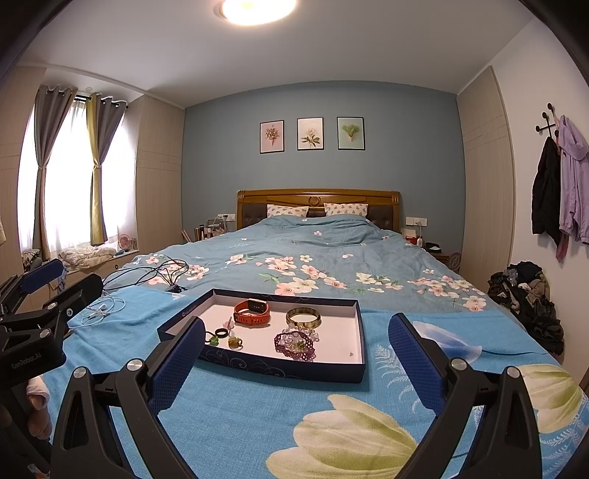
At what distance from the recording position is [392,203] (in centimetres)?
216.1

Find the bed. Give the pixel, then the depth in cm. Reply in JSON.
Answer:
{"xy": [313, 254], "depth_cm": 114.2}

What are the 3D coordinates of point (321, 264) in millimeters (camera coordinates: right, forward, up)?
(117, 1022, -44)

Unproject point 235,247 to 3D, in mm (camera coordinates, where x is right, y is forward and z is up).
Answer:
(-345, 1271, 44)

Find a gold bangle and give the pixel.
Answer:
[303, 317]

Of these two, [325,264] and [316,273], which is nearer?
[316,273]

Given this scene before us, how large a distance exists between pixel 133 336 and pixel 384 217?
227.5cm

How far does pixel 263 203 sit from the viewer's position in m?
2.442

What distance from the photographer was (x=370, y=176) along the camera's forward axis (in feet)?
7.316

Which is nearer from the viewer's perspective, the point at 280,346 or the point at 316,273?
the point at 280,346

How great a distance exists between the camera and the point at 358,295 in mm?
675

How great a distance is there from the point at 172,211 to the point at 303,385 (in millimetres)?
3013

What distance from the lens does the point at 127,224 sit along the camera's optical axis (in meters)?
2.110

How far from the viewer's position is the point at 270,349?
0.308 m

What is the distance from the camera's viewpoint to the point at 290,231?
1.841 m

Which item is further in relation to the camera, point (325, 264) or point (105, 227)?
point (105, 227)

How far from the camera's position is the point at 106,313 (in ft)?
1.139

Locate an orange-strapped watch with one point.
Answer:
(251, 312)

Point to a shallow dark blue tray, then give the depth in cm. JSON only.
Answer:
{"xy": [258, 369], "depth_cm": 25.6}

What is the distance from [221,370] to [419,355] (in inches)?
10.19

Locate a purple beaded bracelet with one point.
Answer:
[295,345]

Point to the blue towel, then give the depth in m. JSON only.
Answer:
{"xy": [236, 413], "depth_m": 0.191}

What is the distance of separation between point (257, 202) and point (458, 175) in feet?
7.737
